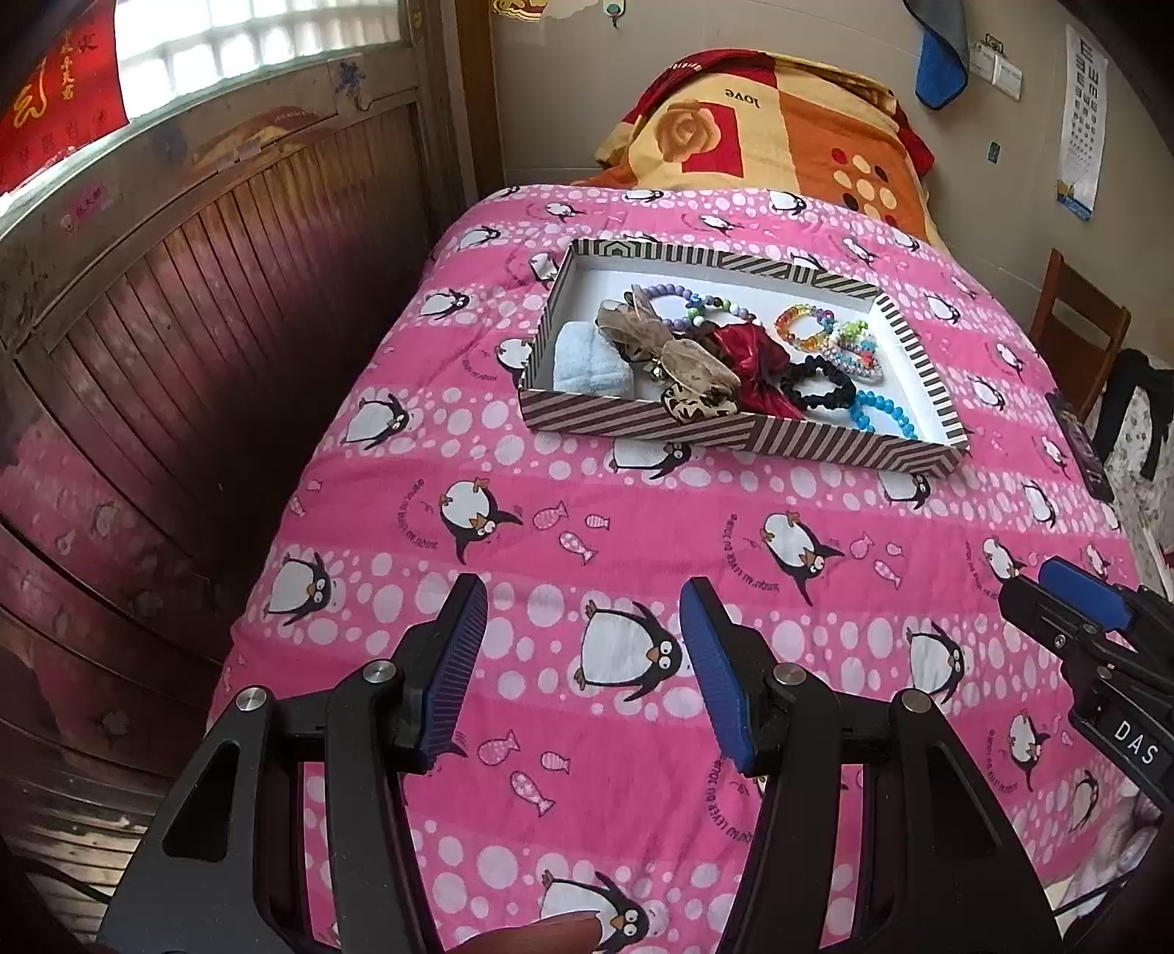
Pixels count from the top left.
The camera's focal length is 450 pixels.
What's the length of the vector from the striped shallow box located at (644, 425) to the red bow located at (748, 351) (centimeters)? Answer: approx 11.0 cm
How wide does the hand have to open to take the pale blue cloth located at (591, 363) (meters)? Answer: I'd estimate 0.044 m.
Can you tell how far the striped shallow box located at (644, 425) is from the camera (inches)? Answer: Roughly 10.8 in from the viewpoint.
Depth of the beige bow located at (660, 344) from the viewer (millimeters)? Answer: 290 mm or so.
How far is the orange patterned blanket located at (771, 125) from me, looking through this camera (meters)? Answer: That's 0.481 m.
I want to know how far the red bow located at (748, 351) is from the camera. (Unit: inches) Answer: Estimated at 12.1 in.
